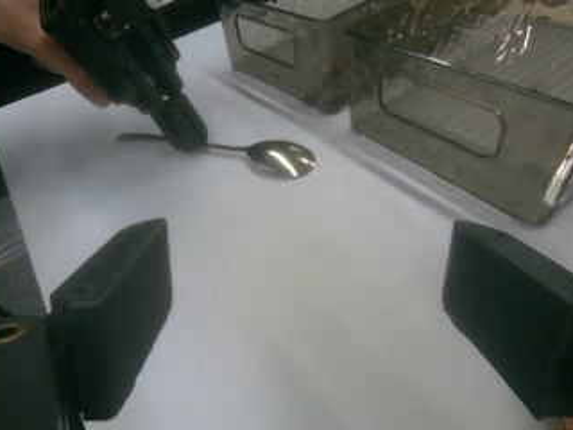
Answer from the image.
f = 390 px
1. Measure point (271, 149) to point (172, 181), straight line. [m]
0.078 m
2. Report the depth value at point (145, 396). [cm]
18.1 cm
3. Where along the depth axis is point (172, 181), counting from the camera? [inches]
11.4 in
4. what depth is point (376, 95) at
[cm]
26.1 cm
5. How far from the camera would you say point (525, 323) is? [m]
0.076 m
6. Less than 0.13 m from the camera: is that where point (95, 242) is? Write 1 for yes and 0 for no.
0
